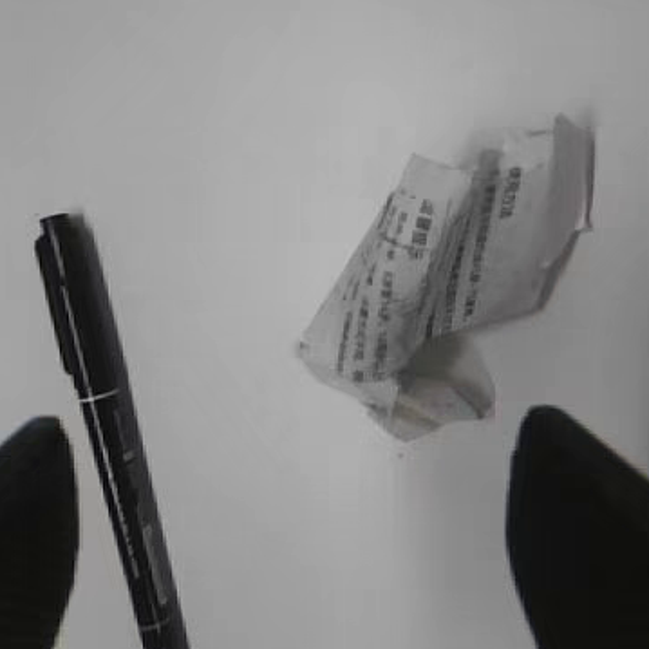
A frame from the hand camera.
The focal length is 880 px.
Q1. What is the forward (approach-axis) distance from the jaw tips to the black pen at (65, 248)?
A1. 11.4 centimetres.

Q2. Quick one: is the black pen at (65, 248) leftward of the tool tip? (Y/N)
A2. Y.

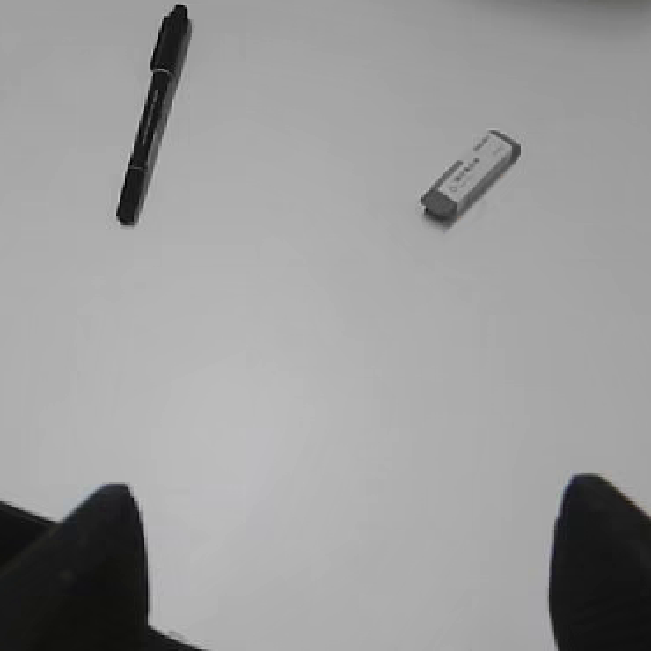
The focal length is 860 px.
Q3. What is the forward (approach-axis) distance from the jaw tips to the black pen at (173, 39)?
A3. 37.7 centimetres.

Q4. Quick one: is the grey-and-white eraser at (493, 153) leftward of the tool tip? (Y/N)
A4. N.

